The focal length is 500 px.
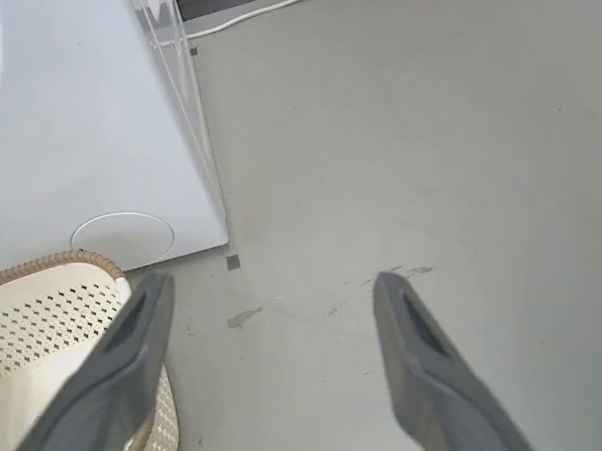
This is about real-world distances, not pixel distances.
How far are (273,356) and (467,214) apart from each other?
31.6 cm

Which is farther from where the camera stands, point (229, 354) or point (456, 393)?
point (229, 354)

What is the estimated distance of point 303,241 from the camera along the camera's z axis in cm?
67.2

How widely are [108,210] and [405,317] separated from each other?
0.473 m

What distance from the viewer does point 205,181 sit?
0.544m

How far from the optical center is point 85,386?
0.078 metres

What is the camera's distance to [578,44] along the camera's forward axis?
0.817 m

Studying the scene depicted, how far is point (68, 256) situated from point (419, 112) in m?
0.534

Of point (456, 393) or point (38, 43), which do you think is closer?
point (456, 393)

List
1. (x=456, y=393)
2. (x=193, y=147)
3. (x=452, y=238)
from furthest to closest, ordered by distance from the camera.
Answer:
(x=452, y=238) → (x=193, y=147) → (x=456, y=393)

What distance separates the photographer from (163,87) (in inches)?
17.11

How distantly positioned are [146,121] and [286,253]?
276mm

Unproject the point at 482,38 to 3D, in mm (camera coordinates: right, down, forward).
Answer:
(277, -288, 836)

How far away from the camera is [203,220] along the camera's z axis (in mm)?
579

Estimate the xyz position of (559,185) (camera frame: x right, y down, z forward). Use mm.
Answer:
(335, -51, 685)

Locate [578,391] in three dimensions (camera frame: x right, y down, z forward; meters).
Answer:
(0.291, 0.175, 0.521)

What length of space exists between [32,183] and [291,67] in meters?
0.494

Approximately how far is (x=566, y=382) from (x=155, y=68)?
51.3cm

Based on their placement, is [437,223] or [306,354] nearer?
[306,354]

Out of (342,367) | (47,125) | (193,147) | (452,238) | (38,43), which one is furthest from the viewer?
(452,238)

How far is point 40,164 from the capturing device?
0.453 m

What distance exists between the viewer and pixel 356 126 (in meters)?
0.768

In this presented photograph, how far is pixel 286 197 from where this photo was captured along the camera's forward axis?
2.340 ft
